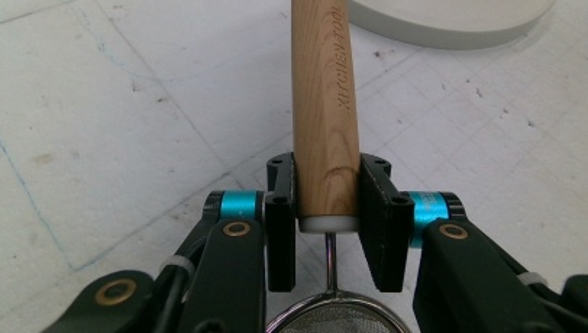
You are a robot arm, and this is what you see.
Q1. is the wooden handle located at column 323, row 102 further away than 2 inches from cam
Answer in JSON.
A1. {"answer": true}

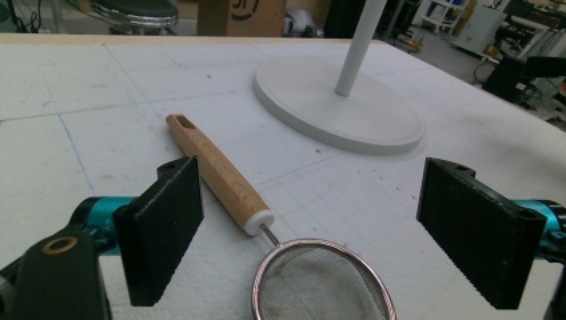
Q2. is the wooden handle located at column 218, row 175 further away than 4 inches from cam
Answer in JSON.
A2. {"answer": true}

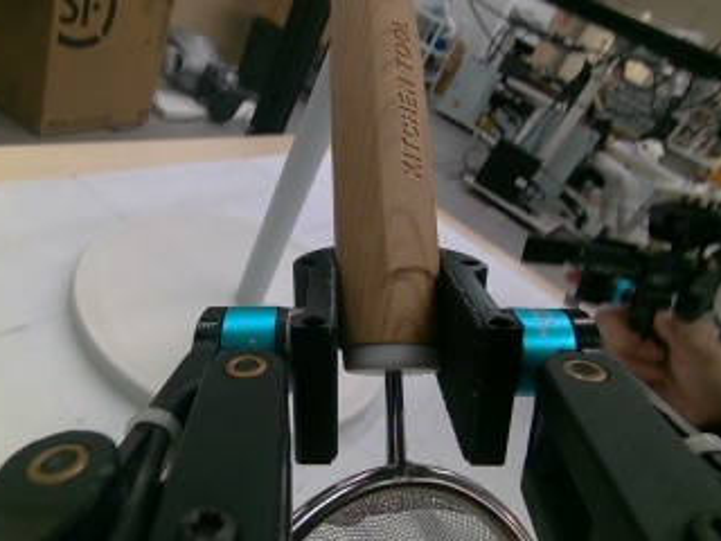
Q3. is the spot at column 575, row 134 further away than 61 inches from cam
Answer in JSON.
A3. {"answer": true}

